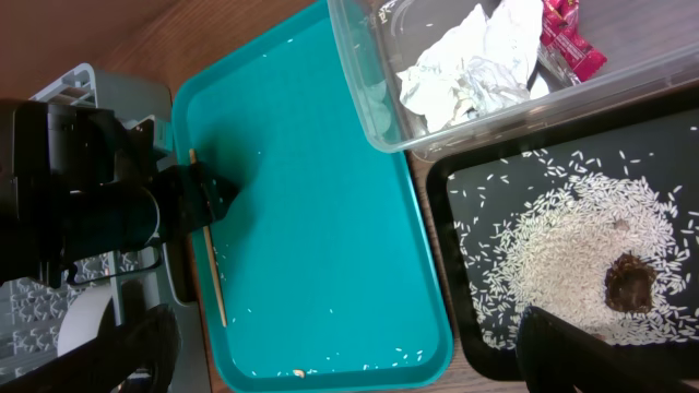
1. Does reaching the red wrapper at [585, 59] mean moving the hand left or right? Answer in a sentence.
To reach the red wrapper at [585, 59], the hand has to go right.
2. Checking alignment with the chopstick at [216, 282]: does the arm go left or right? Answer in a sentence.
The lateral correction needed for the chopstick at [216, 282] is to the left.
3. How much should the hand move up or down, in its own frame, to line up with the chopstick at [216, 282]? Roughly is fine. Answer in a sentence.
The up/down move of the end effector in its own frame that lines it up with the chopstick at [216, 282] is 9 inches down.
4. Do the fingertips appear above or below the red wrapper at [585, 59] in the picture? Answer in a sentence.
The fingertips appear below the red wrapper at [585, 59] in the picture.
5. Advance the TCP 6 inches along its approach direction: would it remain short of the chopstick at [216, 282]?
Yep.
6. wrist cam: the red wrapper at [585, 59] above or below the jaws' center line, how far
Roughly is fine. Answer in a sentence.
In the gripper frame, the vertical correction needed to align with the red wrapper at [585, 59] is 2 inches up.
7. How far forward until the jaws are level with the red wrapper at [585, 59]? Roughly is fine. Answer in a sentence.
For the fingertips to be even with the red wrapper at [585, 59], the arm must advance 8 inches.
